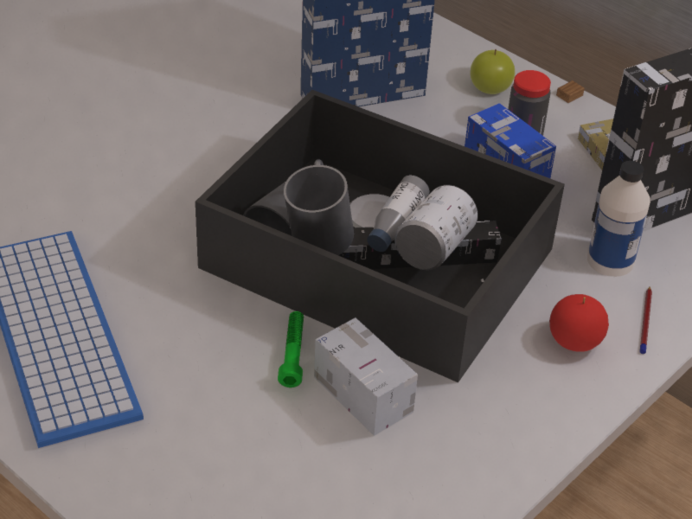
The 3D distance between the keyboard near (61, 342) and the jar near (530, 98) comes to 0.79 m.
The pencil near (645, 321) sits 1.82 m from the camera.
The bottle near (397, 211) lies at roughly 1.84 m from the camera.
In this photo, of the spot at (306, 161) and the keyboard near (61, 342), the more distant one is the spot at (306, 161).
